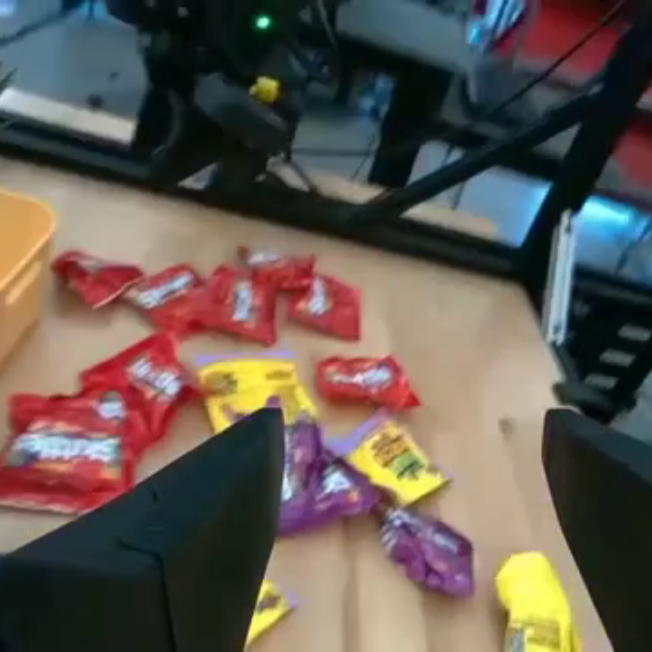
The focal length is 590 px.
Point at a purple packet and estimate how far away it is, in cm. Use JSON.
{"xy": [426, 546], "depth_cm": 36.3}
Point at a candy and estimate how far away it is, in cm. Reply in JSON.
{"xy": [354, 379], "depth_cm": 47.1}
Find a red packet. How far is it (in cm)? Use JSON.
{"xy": [96, 278], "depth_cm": 46.7}
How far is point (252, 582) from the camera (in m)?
0.09
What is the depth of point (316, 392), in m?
0.47
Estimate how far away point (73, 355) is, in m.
0.42
